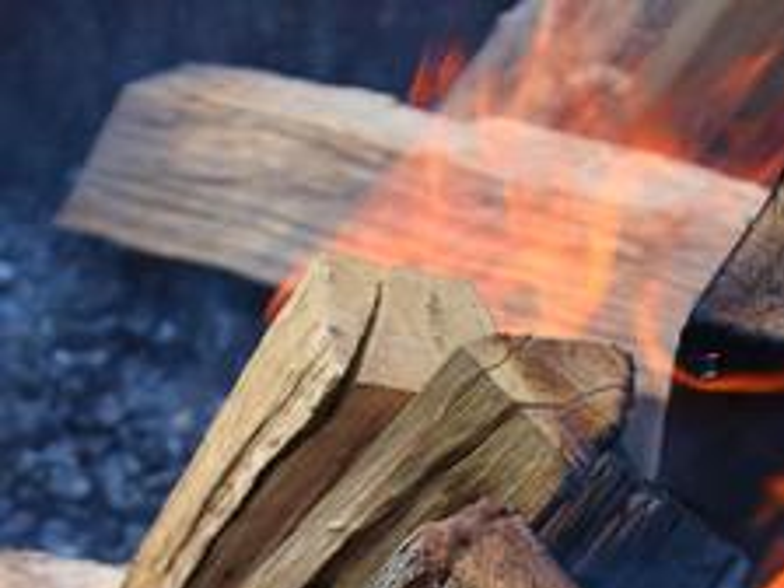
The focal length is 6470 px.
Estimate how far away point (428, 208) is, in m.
2.780
